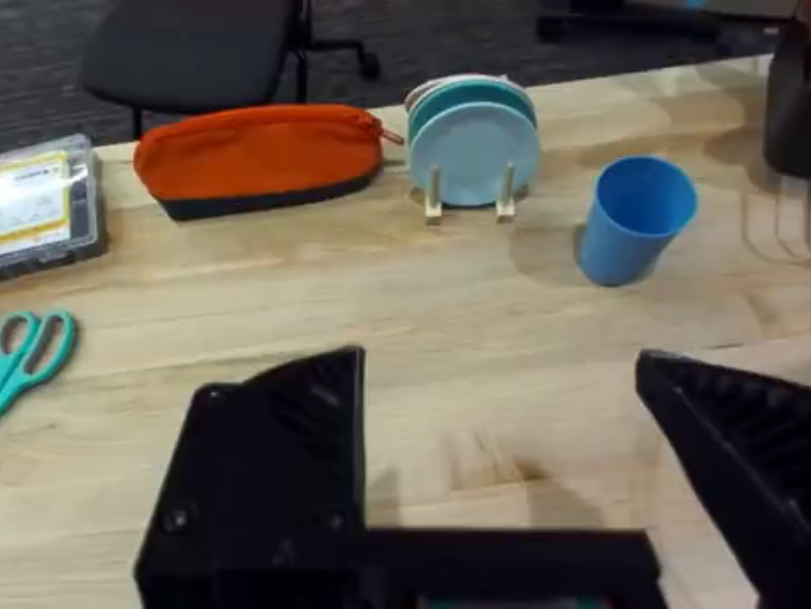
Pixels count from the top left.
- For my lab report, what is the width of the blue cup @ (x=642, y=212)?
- Approximately 2.8 inches.
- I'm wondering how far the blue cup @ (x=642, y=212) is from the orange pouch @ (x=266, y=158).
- Approximately 13.3 inches.
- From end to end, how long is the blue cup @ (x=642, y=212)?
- Approximately 4.4 inches.
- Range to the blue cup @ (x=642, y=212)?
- Approximately 20.6 inches.
